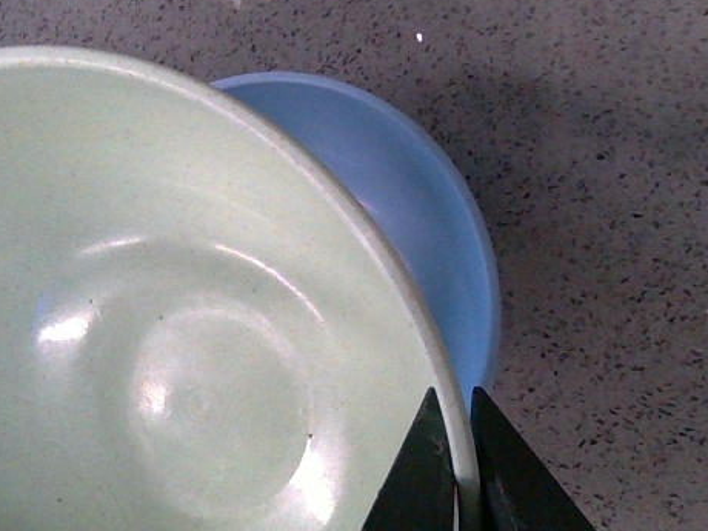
So how far away from us is pixel (491, 470) in this picture?
A: 13 centimeters
B: 8 centimeters
C: 21 centimeters
B
So how far away from us is pixel (397, 82) in this picture?
A: 12 centimeters
B: 67 centimeters
C: 22 centimeters
D: 38 centimeters
C
So how far away from us is pixel (496, 220) in this picture?
A: 20 centimeters
B: 45 centimeters
C: 30 centimeters
D: 14 centimeters
A
So how far away from us is pixel (687, 290) in this picture?
A: 38 centimeters
B: 18 centimeters
B
So how far away from us is pixel (551, 248) in this picture?
A: 20 centimeters
B: 31 centimeters
C: 78 centimeters
D: 49 centimeters
A
So how far away from us is pixel (614, 425) in this picture?
A: 19 centimeters
B: 6 centimeters
C: 10 centimeters
D: 3 centimeters
A
In this photo, does pixel (425, 477) lie less than 19 centimeters from the point the shot was taken from?
A: Yes
B: No
A
What's the 3D distance pixel (397, 82) to pixel (425, 477)?
A: 10 centimeters
B: 30 centimeters
C: 5 centimeters
D: 17 centimeters
D
